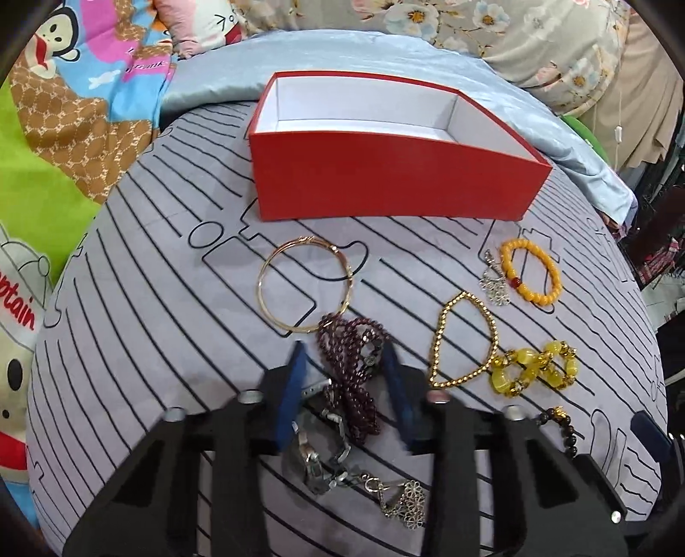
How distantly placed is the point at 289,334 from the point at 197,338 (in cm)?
5.1

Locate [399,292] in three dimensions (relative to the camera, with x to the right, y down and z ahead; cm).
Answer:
(3.3, 0.8, 15.1)

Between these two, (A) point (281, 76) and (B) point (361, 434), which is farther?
(A) point (281, 76)

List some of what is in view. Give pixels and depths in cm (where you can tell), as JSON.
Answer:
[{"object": "thin gold bangle", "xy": [306, 289]}, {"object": "metal watch", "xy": [319, 449], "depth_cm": 10.2}, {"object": "open red box", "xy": [385, 184], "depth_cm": 15.9}]

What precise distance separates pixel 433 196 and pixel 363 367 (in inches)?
4.97

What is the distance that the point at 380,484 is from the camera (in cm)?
9.4

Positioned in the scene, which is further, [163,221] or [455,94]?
[455,94]

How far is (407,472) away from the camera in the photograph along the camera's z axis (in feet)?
0.320

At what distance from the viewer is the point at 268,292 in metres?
0.143

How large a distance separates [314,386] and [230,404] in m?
0.053

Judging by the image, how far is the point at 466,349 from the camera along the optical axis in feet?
0.441

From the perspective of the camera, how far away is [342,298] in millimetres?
146

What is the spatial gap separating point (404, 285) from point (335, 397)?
0.253 feet

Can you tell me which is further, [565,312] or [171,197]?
[171,197]

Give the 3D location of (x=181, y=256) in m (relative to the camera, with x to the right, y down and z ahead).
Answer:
(-0.105, -0.014, 0.149)

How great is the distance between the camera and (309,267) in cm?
15.5

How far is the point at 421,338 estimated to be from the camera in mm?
136

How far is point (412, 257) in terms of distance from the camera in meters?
0.166
